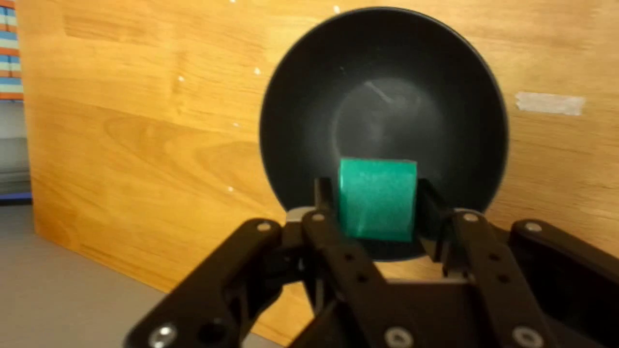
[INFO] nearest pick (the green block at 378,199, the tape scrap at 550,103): green block
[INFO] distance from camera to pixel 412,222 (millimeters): 149
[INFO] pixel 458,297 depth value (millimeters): 90
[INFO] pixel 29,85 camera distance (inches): 19
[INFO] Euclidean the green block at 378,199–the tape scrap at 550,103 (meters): 0.18
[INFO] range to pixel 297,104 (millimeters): 280
